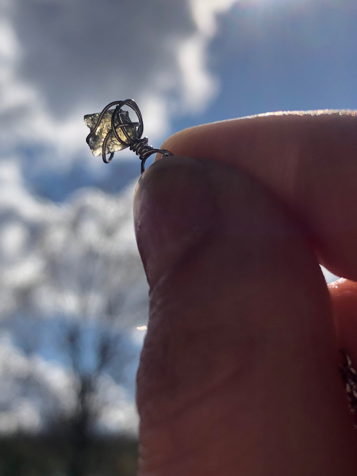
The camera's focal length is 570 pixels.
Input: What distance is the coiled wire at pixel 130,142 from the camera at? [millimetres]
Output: 65 mm
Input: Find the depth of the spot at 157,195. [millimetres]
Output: 56 mm
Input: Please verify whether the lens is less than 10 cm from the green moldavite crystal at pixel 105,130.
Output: yes
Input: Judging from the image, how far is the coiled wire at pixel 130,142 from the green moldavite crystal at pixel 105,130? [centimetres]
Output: 0.3 cm
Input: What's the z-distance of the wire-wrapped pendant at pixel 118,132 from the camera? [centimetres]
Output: 6.4 cm
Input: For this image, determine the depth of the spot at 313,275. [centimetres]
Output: 5.4 cm
